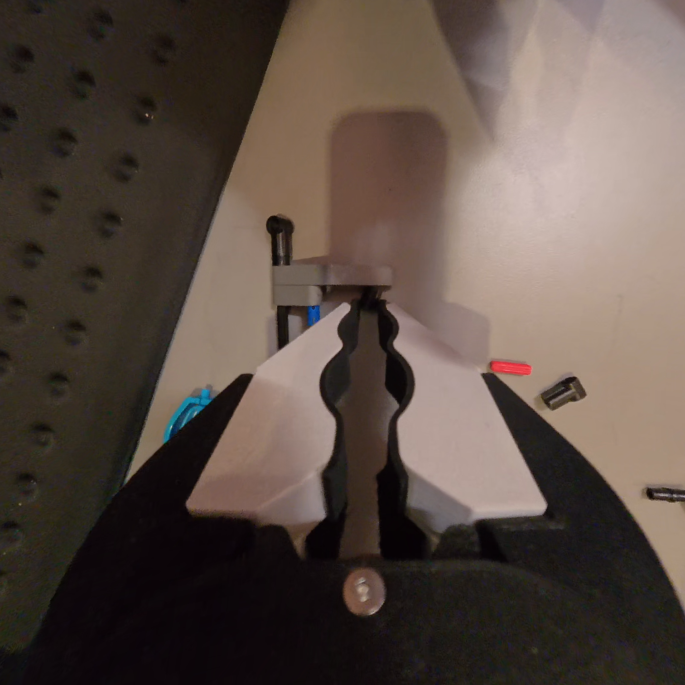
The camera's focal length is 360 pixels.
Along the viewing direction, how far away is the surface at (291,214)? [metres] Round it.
About 0.16 m.
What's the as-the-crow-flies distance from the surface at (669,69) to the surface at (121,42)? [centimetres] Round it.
About 21 cm.
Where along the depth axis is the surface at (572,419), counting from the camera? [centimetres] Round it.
About 15 cm.
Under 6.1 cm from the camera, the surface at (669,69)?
Nope.
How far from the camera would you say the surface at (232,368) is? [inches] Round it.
About 6 in.
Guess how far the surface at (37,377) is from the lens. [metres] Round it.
About 0.15 m.
